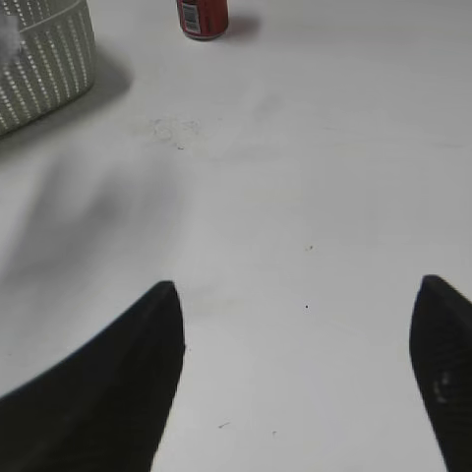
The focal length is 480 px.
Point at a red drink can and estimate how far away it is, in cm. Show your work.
Location: (202, 15)
Opposite edges: (179, 20), (228, 20)
Size in the image = 228 − 179 = 49 px
Actual size ≈ 5.5 cm
Distance from the camera = focal length × actual size ÷ size in the image = 480 × 5.5 ÷ 49 = 53.9 cm
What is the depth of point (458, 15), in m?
0.610
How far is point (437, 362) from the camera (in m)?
0.104
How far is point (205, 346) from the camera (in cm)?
33.5
